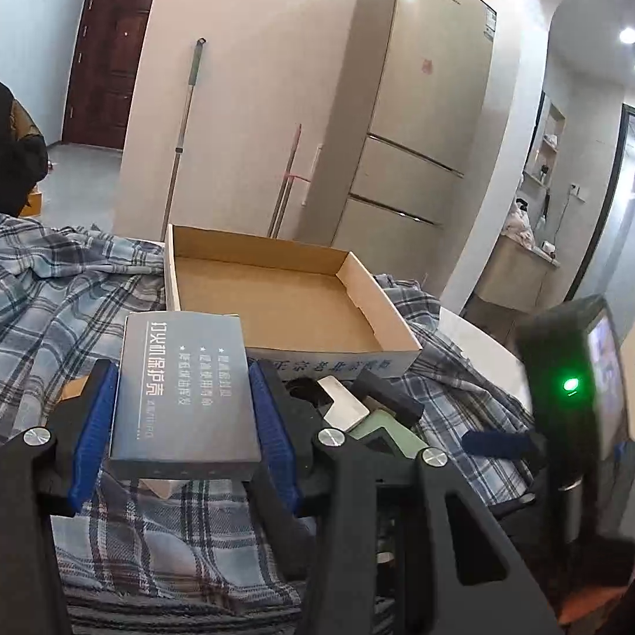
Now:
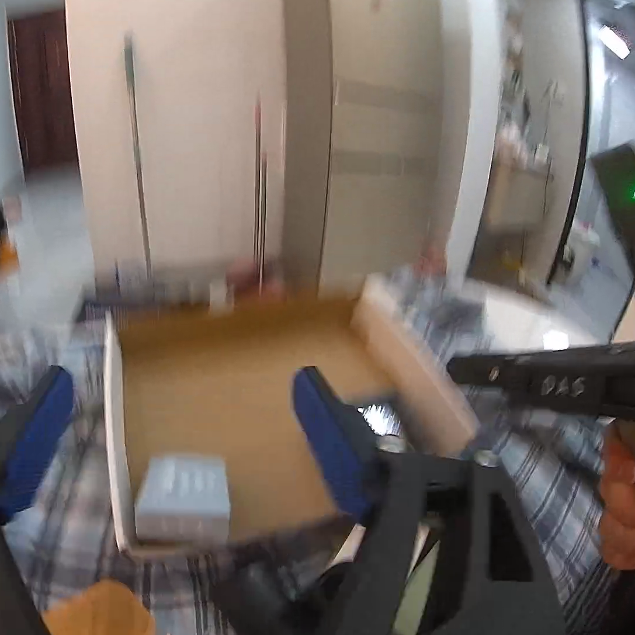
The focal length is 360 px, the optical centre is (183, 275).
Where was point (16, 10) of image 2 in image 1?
out of view
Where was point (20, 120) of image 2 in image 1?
[73, 82]
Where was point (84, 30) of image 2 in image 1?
[165, 16]
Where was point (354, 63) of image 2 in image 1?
[394, 111]
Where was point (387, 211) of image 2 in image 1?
[390, 251]
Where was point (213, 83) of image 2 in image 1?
[266, 96]
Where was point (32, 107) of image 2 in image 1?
[87, 73]
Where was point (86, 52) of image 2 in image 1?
[161, 36]
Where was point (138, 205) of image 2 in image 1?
[168, 186]
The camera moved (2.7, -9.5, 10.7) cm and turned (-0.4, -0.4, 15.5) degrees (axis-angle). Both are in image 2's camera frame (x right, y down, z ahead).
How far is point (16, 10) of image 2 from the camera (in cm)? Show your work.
In image 1: out of view, so can't triangulate
Depth by eye ~ 295.8 cm
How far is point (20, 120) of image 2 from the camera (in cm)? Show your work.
In image 1: (73, 82)
Lens distortion: too large to triangulate
Depth by eye ~ 363.9 cm
